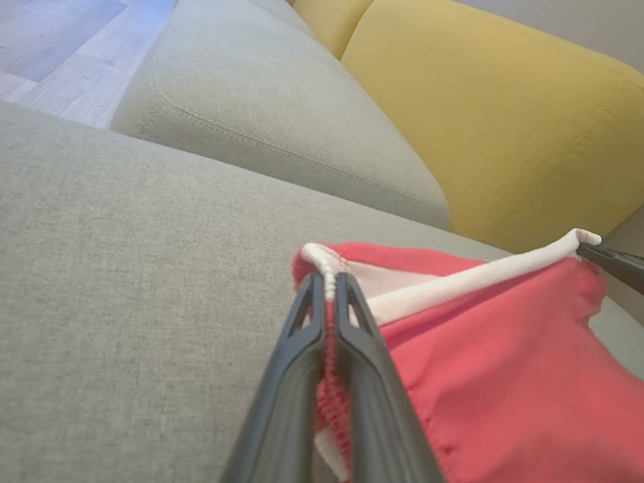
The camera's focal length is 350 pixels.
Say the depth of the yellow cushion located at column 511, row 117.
about 25.5 inches

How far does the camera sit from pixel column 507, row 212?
about 24.8 inches

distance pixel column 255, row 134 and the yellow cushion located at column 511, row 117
about 19.2 inches

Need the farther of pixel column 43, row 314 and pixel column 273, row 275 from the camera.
pixel column 273, row 275

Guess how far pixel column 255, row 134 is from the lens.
about 18.4 inches

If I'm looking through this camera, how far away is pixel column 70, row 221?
about 6.7 inches

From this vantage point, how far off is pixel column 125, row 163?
about 9.1 inches

